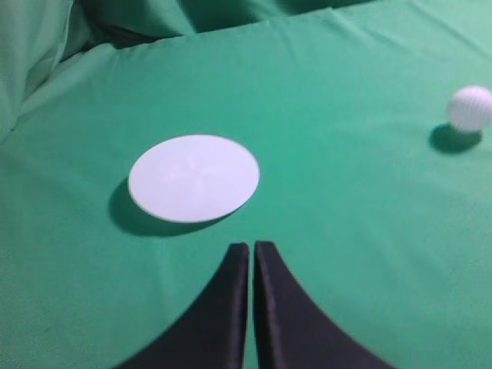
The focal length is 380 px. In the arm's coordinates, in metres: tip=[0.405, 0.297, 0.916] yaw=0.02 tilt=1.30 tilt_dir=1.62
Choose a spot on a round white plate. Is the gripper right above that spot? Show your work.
Round white plate: at (195, 178)
Where the gripper would land: below the image
Error right in the image ≈ -0.062 m
Error up in the image ≈ 0.194 m
Image right, in the arm's axes = (cos(yaw), sin(yaw)) = (cos(0.02), sin(0.02)) = (1.000, 0.020)
Image up, in the arm's axes = (-sin(yaw), cos(yaw)) = (-0.020, 1.000)
Move = error right × image right + error up × image up = -0.062 × (1.000, 0.020) + 0.194 × (-0.020, 1.000) = (-0.066, 0.193) m
New position = tip + move = (0.405, 0.297) + (-0.066, 0.193) = (0.339, 0.490) m
Distance to move = √((-0.066)² + 0.193²) = 0.204 m
Lined up (within 0.02 m)? 0.204 ≥ 0.02, so no
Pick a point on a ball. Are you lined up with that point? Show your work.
Ball: at (470, 105)
Where the gripper would land: below the image
Error right in the image ≈ 0.181 m
Error up in the image ≈ 0.221 m
Image right, in the arm's axes = (cos(yaw), sin(yaw)) = (cos(0.02), sin(0.02)) = (1.000, 0.020)
Image up, in the arm's axes = (-sin(yaw), cos(yaw)) = (-0.020, 1.000)
Move = error right × image right + error up × image up = 0.181 × (1.000, 0.020) + 0.221 × (-0.020, 1.000) = (0.177, 0.225) m
New position = tip + move = (0.405, 0.297) + (0.177, 0.225) = (0.582, 0.522) m
Distance to move = √(0.177² + 0.225²) = 0.286 m
Lined up (within 0.02 m)? 0.286 ≥ 0.02, so no
